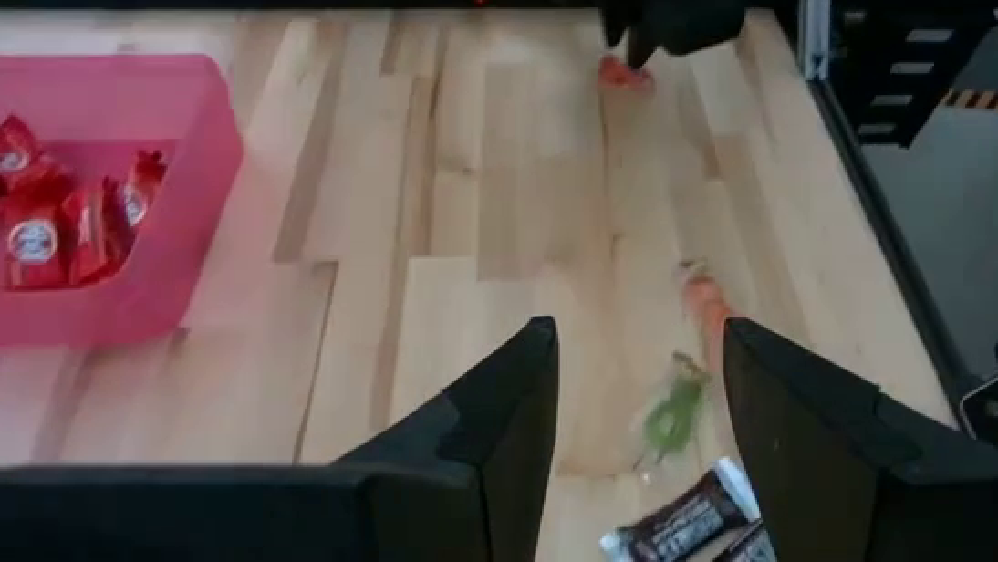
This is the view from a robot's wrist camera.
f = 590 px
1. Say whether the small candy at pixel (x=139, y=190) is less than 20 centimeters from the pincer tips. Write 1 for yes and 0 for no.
0
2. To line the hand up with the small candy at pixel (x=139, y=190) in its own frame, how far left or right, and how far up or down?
left by 29.8 centimeters; down by 4.3 centimeters
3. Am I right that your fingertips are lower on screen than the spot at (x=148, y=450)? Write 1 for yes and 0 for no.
0
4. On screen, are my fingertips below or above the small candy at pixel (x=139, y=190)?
below
